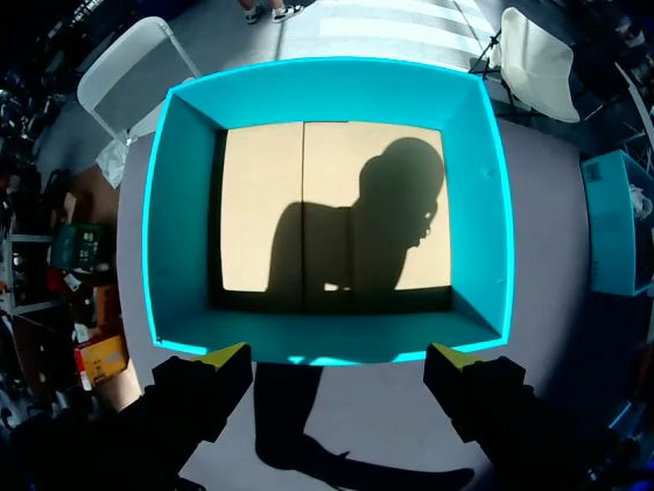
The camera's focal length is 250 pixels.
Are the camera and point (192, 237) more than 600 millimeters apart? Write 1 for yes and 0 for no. 0
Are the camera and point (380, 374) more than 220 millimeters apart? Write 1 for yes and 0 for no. 1
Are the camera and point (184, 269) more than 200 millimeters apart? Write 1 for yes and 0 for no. 1
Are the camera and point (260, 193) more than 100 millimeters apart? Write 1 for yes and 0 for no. 1
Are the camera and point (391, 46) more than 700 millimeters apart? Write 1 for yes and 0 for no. 1
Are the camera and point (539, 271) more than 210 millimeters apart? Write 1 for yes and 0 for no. 1
